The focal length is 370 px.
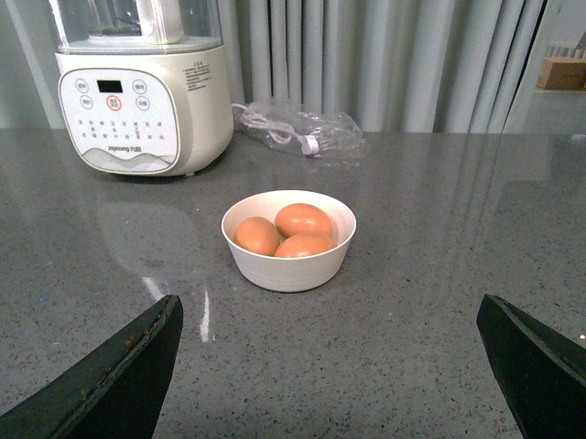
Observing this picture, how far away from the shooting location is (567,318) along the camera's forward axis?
286 millimetres

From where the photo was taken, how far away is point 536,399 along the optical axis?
3.08 inches

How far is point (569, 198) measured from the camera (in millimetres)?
474

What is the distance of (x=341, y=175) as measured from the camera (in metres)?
0.543

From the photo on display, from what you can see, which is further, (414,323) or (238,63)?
(238,63)

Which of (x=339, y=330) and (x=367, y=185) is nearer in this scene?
(x=339, y=330)

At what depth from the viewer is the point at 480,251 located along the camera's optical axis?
1.209 ft

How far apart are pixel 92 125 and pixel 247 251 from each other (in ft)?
0.985

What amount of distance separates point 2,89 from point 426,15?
2.723ft

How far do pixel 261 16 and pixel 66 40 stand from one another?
12.28 inches

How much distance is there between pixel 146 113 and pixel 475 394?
438 millimetres

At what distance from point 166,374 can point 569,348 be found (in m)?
0.092

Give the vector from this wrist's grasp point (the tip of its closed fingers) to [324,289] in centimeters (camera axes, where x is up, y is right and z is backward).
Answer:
(-3.5, 1.9, -21.8)

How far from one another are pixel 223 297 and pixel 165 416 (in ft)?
0.354

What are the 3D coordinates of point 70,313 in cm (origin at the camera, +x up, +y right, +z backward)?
(-7.2, -18.2, -29.3)

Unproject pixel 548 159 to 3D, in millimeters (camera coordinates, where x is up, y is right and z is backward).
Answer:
(107, 422, -598)

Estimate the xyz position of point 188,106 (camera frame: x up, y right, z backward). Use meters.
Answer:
(0.148, -0.133, -0.457)

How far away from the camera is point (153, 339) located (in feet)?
0.275

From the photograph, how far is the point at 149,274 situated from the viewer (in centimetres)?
33.7

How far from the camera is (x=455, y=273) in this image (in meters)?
0.339

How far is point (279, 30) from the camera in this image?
62.6 centimetres

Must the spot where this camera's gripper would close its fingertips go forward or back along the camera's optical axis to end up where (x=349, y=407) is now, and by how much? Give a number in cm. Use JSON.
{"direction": "forward", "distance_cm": 12.2}

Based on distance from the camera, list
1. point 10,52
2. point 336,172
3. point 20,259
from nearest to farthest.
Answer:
point 20,259, point 336,172, point 10,52

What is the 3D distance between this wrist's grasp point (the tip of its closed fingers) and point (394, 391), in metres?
0.166

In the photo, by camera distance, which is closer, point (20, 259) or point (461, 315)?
point (461, 315)

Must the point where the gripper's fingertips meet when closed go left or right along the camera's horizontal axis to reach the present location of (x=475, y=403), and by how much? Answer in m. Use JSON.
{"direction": "right", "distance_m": 0.104}

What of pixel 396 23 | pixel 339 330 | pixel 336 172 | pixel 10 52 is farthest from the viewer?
pixel 10 52
